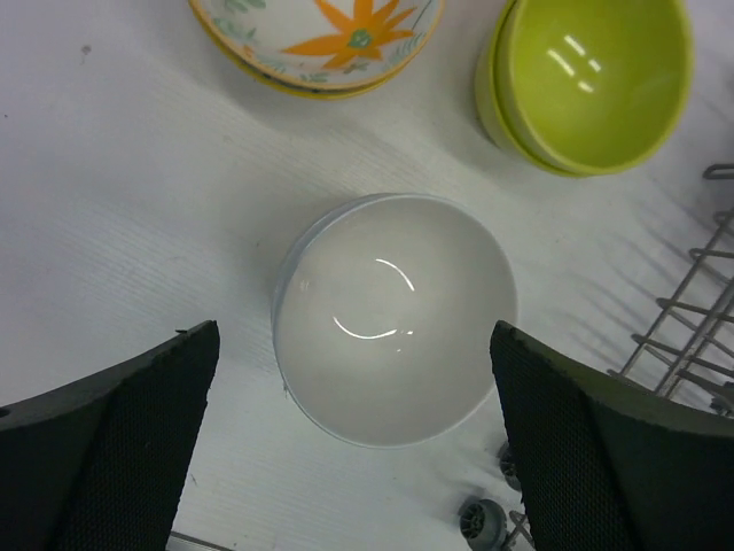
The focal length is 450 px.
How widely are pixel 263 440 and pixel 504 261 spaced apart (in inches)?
7.30

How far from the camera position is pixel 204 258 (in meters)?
0.256

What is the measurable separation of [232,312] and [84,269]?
8.2 cm

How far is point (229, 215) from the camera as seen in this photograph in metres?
0.256

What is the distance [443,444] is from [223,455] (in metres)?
0.148

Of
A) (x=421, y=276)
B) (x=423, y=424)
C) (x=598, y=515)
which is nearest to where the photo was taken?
(x=598, y=515)

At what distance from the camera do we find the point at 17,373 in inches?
9.51

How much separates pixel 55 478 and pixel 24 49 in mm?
242

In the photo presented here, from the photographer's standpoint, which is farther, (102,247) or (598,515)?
(102,247)

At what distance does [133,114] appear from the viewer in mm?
236

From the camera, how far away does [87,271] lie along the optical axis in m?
0.242

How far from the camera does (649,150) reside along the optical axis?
240 mm

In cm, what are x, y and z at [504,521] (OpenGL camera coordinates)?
(9.2, -17.1, -31.3)

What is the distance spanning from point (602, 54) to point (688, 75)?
47mm

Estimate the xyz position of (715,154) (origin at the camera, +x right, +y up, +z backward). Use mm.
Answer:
(256, 94, -332)

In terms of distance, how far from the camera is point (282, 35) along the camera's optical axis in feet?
0.748

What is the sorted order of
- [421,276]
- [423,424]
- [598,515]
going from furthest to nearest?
[421,276], [423,424], [598,515]

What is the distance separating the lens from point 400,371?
0.888 ft

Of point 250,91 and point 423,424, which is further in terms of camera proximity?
point 250,91

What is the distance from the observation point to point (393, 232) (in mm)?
256

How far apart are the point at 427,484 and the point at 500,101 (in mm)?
254

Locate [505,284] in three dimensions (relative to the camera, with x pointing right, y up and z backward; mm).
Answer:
(65, -2, -221)

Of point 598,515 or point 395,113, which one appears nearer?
point 598,515
